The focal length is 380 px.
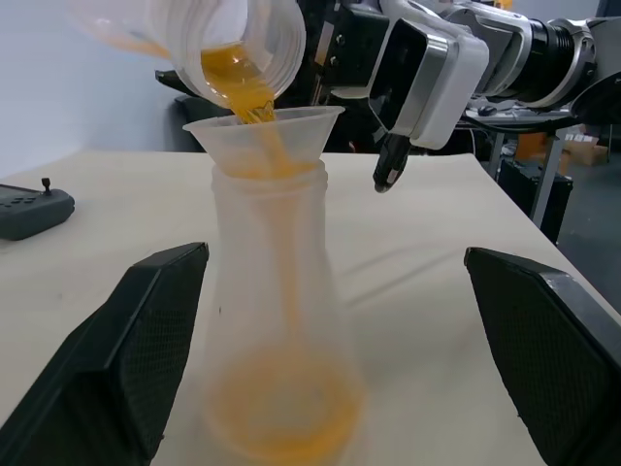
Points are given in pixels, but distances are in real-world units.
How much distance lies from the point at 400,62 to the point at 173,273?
131 millimetres

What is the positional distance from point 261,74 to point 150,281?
97mm

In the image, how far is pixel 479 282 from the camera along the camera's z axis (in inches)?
3.84

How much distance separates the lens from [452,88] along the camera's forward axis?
0.482ft

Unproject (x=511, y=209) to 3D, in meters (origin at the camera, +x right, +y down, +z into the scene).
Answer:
(0.248, -0.029, 0.466)

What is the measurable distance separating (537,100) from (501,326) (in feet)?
0.88

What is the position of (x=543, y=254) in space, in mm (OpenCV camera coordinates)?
(218, 21, 352)

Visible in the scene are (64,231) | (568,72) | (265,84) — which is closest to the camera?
(265,84)

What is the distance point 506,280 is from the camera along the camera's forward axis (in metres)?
0.08

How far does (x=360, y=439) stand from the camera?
0.18 m

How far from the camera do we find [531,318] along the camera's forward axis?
0.07m

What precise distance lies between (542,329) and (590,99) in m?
0.30

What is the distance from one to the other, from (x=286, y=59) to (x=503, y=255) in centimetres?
10.2

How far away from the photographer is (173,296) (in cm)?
7.6

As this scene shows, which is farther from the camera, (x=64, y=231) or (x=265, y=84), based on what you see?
(x=64, y=231)

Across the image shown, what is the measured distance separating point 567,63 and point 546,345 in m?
0.29

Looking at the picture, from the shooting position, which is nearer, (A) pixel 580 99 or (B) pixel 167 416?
(B) pixel 167 416

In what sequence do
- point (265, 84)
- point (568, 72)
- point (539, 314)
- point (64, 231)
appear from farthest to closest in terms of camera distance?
point (64, 231), point (568, 72), point (265, 84), point (539, 314)

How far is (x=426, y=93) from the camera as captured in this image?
0.15m

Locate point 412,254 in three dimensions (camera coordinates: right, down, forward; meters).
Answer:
(0.097, 0.021, 0.358)

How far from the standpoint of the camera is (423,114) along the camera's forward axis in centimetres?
15.7

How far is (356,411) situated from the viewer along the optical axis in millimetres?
196
